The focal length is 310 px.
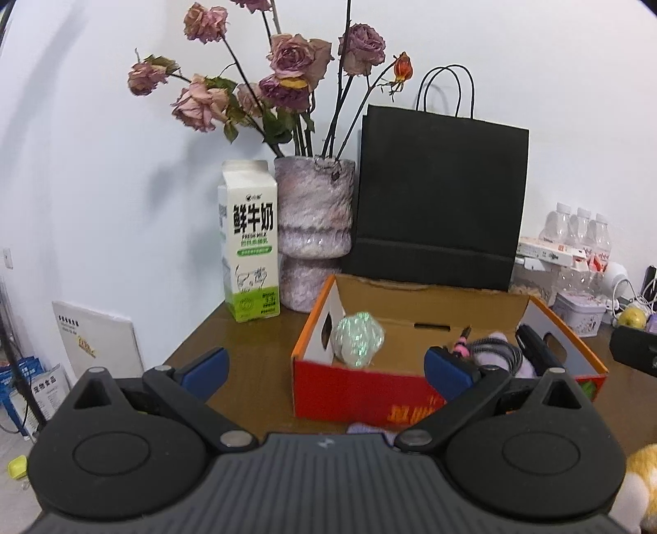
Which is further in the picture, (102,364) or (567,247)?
(102,364)

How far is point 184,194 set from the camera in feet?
1.894

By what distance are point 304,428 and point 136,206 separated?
0.618 metres

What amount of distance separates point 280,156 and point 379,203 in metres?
0.163

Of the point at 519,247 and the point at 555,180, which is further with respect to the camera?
the point at 555,180

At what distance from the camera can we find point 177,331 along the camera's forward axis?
0.687 metres

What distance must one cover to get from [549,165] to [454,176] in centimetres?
27.6

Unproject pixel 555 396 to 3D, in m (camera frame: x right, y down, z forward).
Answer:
(0.078, 0.042, 0.076)

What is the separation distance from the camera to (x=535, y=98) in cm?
42.6

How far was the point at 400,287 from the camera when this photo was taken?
1.475 feet

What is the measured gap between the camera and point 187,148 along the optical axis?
547mm

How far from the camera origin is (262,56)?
1.552ft

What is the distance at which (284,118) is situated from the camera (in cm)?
39.0

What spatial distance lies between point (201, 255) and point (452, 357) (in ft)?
1.948

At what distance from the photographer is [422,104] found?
0.472 m

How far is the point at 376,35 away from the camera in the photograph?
0.968ft

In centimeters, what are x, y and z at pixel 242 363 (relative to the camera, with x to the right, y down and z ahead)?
(-10.1, 10.9, 35.0)

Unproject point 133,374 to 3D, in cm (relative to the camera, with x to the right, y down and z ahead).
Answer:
(-58.2, 30.5, 75.5)

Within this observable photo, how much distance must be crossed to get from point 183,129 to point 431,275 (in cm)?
55.3

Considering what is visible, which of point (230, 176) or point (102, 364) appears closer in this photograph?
point (230, 176)

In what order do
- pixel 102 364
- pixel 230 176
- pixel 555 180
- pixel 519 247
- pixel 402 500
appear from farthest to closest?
pixel 102 364 > pixel 555 180 > pixel 519 247 > pixel 230 176 > pixel 402 500

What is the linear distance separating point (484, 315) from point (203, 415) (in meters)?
0.466

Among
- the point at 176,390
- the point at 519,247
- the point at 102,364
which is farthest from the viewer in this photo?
the point at 102,364
